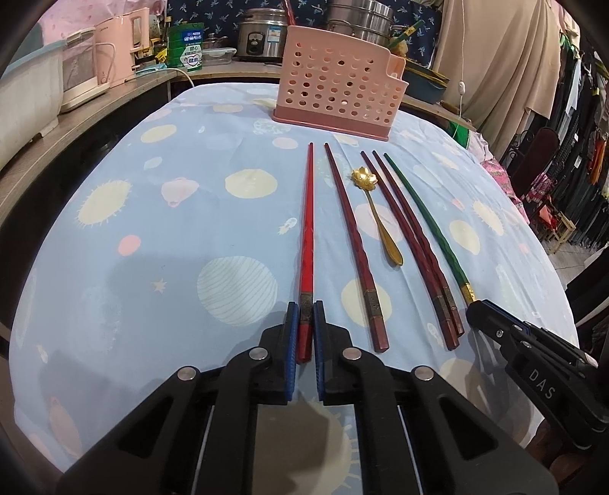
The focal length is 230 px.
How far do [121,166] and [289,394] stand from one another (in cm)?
27.2

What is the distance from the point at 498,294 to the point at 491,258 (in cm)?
4.7

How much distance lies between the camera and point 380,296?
144mm

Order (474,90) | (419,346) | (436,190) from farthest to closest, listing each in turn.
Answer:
(474,90) → (436,190) → (419,346)

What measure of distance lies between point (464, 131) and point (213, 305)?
3.763 ft

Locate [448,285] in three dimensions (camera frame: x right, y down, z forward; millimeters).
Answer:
(114, 31, 159)

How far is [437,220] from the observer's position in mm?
212

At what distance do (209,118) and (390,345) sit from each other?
1.105ft

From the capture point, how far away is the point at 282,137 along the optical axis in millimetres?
263

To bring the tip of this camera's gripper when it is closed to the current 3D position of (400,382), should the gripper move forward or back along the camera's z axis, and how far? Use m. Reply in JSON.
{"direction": "back", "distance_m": 0.064}

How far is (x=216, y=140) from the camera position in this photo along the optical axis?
0.237m

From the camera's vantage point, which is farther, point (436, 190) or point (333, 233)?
point (436, 190)

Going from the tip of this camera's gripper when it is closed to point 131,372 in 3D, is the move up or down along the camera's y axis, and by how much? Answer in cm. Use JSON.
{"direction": "down", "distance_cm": 3.2}

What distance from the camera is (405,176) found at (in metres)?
0.253

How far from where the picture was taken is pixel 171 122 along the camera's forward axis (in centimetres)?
26.0

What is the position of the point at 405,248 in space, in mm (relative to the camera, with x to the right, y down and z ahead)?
(81, 1, 177)

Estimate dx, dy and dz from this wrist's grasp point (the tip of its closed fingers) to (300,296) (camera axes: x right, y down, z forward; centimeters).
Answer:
(-0.3, -0.6, 0.2)

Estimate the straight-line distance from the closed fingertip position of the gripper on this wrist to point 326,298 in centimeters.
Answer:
1.5

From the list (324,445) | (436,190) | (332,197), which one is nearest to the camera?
(324,445)

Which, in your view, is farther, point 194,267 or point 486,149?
point 486,149

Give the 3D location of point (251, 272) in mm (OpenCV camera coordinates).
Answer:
(-33, 16, 140)

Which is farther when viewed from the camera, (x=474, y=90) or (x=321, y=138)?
(x=474, y=90)

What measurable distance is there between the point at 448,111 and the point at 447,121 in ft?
0.172

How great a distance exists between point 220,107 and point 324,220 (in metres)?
0.281

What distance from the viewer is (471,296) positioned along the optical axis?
0.491 ft

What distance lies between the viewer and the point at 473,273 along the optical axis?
0.569 feet

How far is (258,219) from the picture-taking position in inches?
6.68
